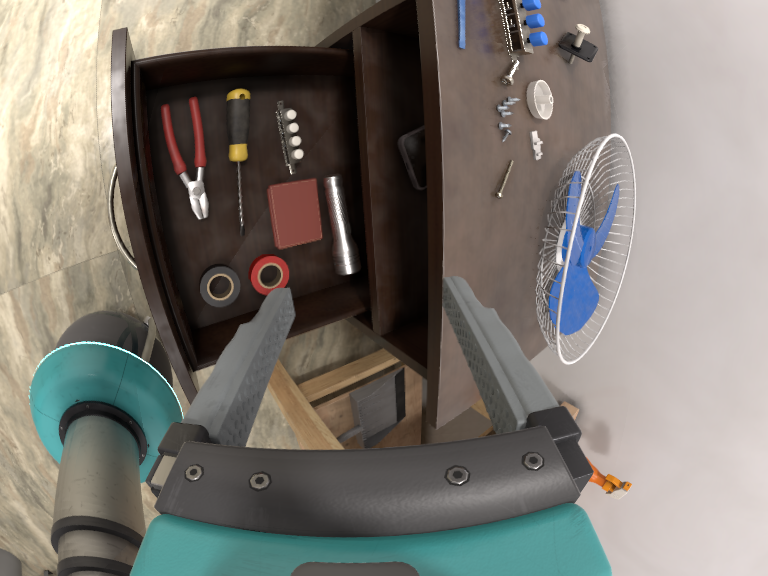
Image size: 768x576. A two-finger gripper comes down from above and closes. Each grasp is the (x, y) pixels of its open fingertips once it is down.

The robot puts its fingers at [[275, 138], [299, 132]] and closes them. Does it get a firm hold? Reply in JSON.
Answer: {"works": true}

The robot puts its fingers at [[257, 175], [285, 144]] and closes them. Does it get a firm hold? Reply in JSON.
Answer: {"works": false, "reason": "finger_hits_object"}

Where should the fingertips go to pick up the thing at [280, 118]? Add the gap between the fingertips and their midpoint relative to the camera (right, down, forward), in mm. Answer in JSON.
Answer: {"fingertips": [[275, 139], [299, 134]], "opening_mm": 39, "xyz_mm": [-143, -225, 431]}

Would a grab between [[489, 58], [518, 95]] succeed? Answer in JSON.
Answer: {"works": true}

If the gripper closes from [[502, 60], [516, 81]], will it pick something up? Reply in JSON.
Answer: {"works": true}

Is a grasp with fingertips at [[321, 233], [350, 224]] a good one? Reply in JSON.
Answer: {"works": true}

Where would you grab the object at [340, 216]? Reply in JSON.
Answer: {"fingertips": [[322, 243], [355, 235]]}

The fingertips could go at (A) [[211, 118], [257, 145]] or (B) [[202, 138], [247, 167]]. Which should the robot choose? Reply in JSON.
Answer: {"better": "A", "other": "blocked"}

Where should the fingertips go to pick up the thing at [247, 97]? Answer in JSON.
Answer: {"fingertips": [[217, 144], [256, 139]]}

